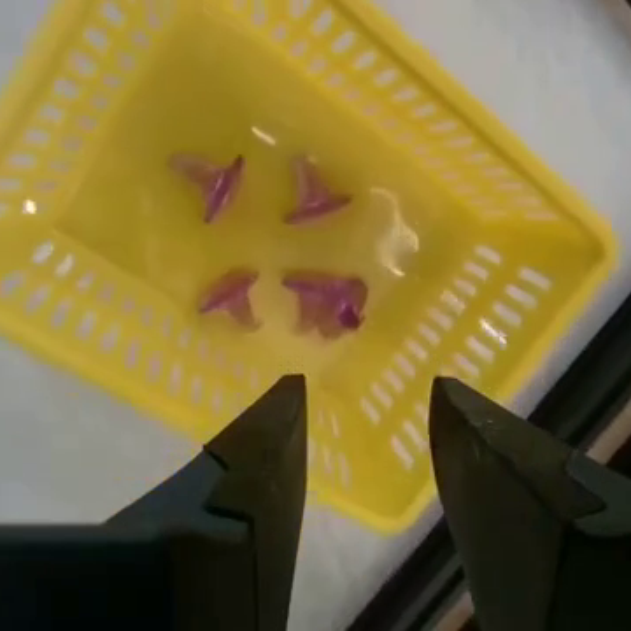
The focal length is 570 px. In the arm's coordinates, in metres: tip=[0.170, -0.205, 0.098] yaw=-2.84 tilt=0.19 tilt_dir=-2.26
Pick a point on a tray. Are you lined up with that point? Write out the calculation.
Tray: pixel (507, 333)
Spot straight below the gripper: (312, 298)
Offset right in the image: about 0.055 m
Offset up in the image: about -0.005 m
Image right, in the arm's axes = (cos(yaw), sin(yaw)) = (cos(-2.84), sin(-2.84)) = (-0.955, -0.297)
Image up, in the arm's axes = (-sin(yaw), cos(yaw)) = (0.297, -0.955)
Move = offset right * image right + offset up * image up = 0.055 * (-0.955, -0.297) + (-0.005) * (0.297, -0.955) = (-0.054, -0.012) m
Target = tip + move = (0.170, -0.205) + (-0.054, -0.012) = (0.116, -0.217) m
Length of the move = sqrt((-0.054)^2 + (-0.012)^2) = 0.055 m
Lined up (within 0.02 m)? 0.055 >= 0.02, so no
